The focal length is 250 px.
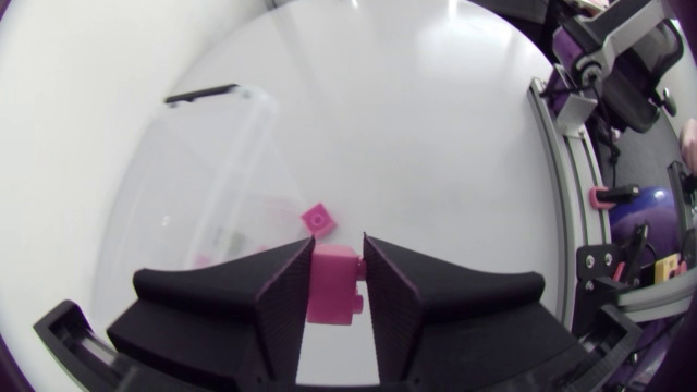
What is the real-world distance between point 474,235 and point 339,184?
0.181m

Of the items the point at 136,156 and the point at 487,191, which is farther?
the point at 136,156

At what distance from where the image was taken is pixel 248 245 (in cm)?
30.8

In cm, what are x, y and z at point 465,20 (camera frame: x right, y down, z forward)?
(30.4, -37.6, 44.4)

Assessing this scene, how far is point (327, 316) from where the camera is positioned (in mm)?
85

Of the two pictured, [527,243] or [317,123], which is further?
[317,123]

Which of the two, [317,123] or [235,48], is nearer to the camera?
[317,123]

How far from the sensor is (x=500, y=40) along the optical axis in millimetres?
391

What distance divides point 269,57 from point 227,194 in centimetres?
48.6

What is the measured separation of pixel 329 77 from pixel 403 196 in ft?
0.860

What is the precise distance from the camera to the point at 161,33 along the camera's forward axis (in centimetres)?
50.6

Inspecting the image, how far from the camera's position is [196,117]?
223mm

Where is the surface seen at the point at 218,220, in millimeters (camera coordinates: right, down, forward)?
(-72, 26, 134)

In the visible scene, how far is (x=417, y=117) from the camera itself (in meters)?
0.342

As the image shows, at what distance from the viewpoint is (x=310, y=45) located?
19.64 inches

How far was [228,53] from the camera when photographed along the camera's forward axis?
1.955 feet

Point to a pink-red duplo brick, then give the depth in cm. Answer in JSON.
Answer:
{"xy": [334, 285], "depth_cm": 8.4}

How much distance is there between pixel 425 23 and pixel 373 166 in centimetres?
39.5
